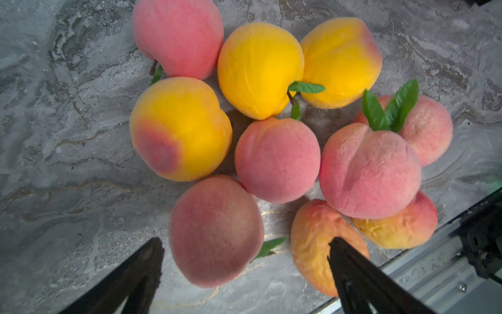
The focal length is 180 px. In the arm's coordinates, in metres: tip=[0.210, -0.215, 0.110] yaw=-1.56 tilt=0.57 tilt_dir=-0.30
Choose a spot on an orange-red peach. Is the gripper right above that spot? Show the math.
Orange-red peach: pixel (215, 223)
Going straight down, the gripper lands at: (240, 230)
Offset right in the picture ~ -0.016 m
Offset up in the picture ~ 0.006 m
Picture right, in the arm's axes = (cos(yaw), sin(yaw)) = (cos(-1.56), sin(-1.56)) = (0.011, -1.000)
Picture up, in the arm's axes = (-sin(yaw), cos(yaw)) = (1.000, 0.011)
Move = offset right * picture right + offset up * picture up = -0.016 * (0.011, -1.000) + 0.006 * (1.000, 0.011) = (0.006, 0.016) m
Target = tip + move = (0.210, -0.215) + (0.006, 0.016) = (0.216, -0.199) m
Length of the move = sqrt(0.006**2 + 0.016**2) = 0.017 m
Lined up (within 0.02 m)? 0.017 < 0.02, so yes
